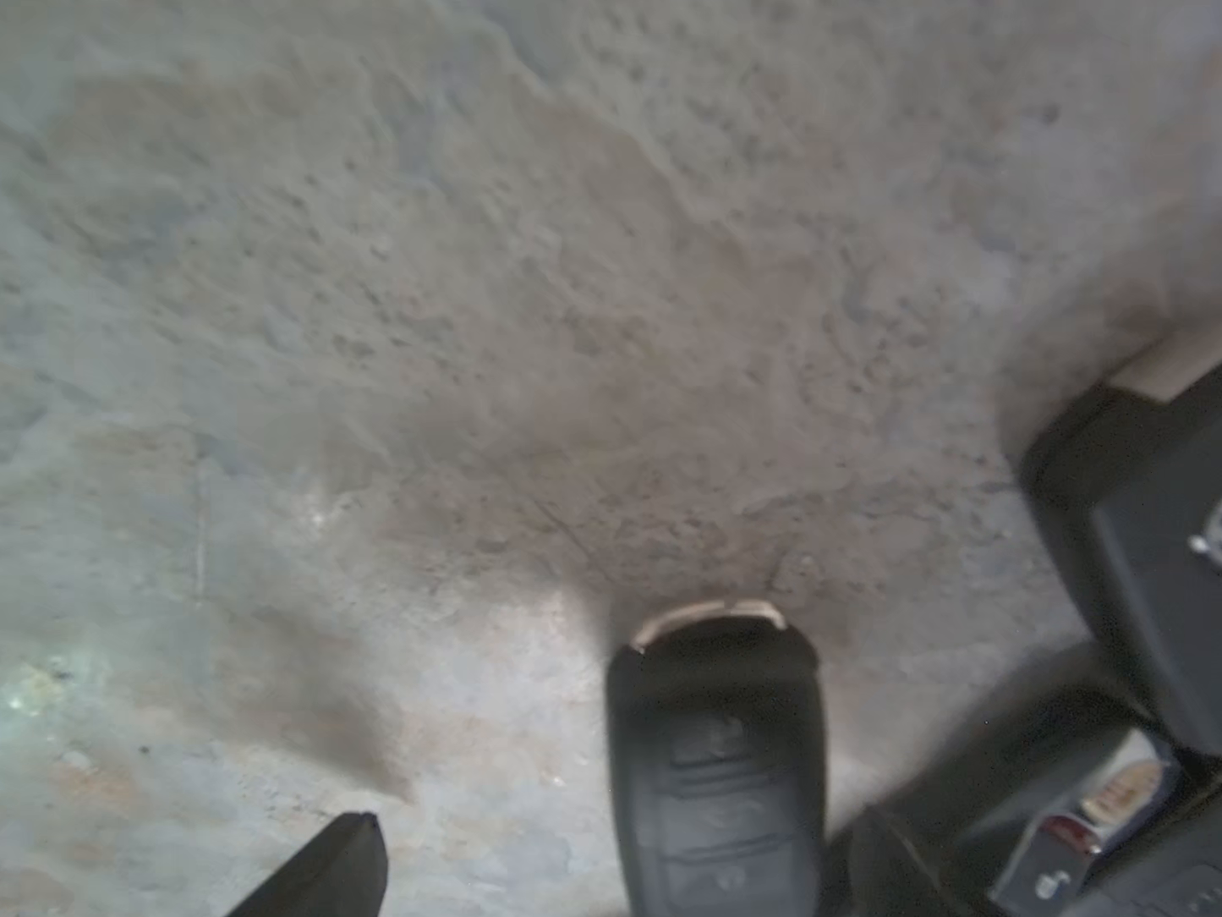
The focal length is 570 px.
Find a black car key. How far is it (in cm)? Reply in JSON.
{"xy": [713, 679], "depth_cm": 7.9}
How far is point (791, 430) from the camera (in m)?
0.076
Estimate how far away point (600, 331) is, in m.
0.070
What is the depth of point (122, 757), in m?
0.095
